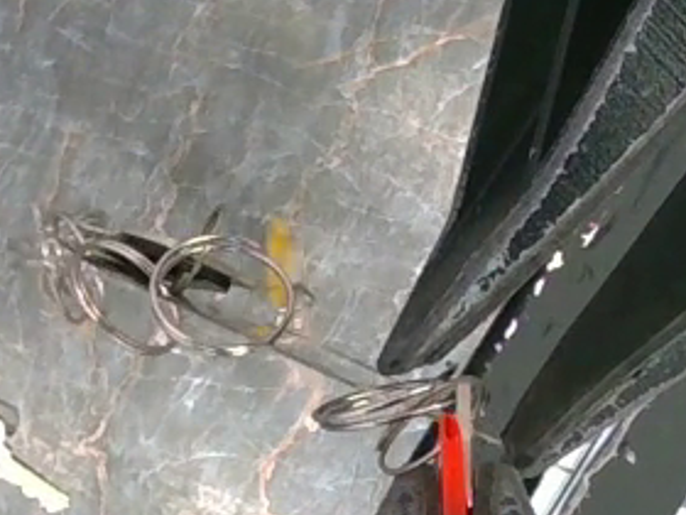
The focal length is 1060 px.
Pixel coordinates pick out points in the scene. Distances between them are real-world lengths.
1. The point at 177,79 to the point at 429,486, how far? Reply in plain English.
Around 29 centimeters.
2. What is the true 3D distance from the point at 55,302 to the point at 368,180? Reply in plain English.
12 centimeters
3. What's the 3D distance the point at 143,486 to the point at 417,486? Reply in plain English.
Just about 30 centimeters.
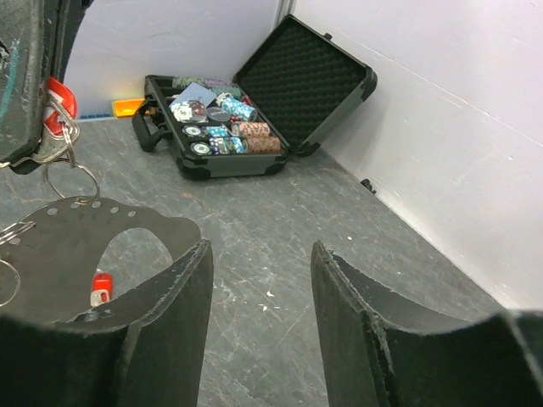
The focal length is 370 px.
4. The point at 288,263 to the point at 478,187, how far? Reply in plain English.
Around 35 centimeters.
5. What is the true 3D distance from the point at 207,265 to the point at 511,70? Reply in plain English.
62 centimeters
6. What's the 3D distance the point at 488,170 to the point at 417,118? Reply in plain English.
Just about 16 centimeters.
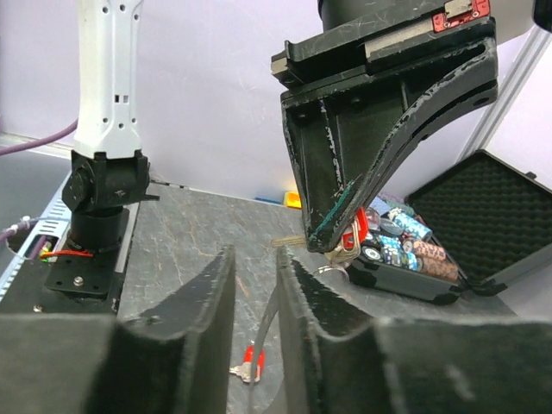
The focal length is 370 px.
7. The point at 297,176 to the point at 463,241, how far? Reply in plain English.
Around 64 centimeters.
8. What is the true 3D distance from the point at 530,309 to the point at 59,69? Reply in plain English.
98 centimeters
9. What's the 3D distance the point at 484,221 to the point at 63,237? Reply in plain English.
Just about 73 centimeters.
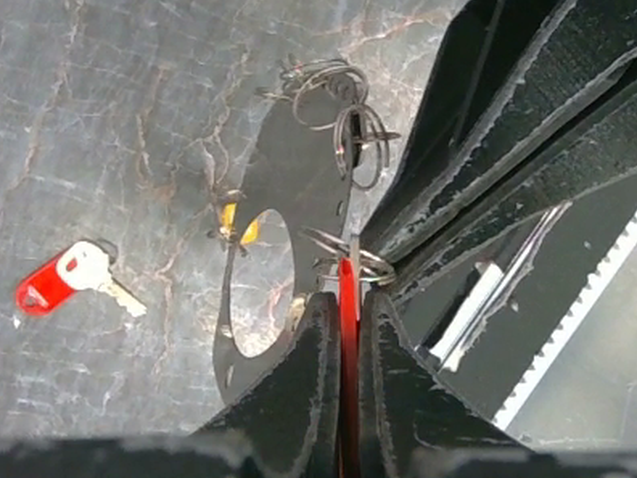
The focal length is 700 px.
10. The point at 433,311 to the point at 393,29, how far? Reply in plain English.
Around 17 centimeters.
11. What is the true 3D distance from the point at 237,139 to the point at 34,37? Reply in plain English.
12 centimeters
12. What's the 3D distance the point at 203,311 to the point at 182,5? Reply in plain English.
Just about 17 centimeters.
